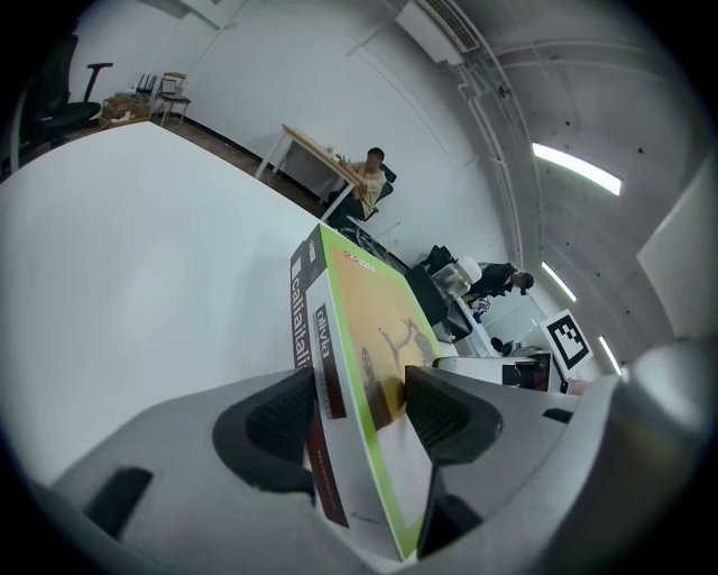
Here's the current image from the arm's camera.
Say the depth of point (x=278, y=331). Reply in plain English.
That's 13.2 cm.

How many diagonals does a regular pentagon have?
Five diagonals

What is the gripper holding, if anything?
It is holding a book or box with a green-edged front and a printed spine.

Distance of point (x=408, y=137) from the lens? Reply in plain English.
211.2 cm.

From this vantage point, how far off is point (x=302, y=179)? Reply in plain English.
I'd say 239.9 cm.

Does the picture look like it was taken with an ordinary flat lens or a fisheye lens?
It looks like a fisheye lens, with curved lines and dark rounded corners.

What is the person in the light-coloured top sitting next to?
The person is sitting next to a table with a wooden-looking top and white legs.

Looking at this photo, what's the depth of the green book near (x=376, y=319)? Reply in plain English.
I'd estimate 13.7 cm.

